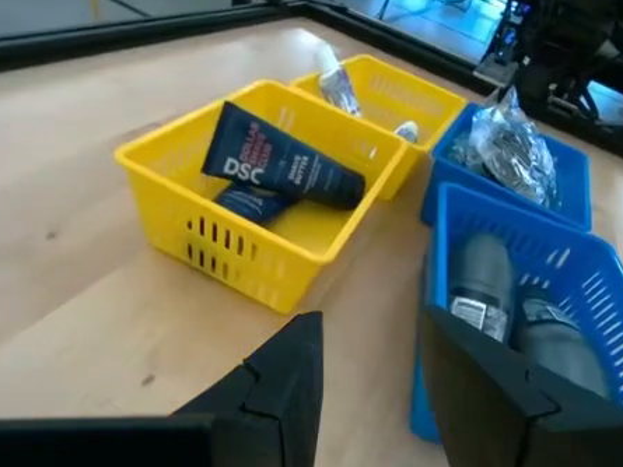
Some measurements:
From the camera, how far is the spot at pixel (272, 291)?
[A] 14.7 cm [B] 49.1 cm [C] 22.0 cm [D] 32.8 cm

[C]

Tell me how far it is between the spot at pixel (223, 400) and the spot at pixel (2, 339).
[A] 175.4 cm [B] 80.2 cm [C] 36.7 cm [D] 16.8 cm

[D]

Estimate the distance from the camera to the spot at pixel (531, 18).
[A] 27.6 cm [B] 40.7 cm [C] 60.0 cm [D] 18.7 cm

[C]

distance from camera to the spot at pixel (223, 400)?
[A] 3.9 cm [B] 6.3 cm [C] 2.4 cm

[B]

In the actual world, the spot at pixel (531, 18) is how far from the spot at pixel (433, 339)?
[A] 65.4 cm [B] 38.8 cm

[A]

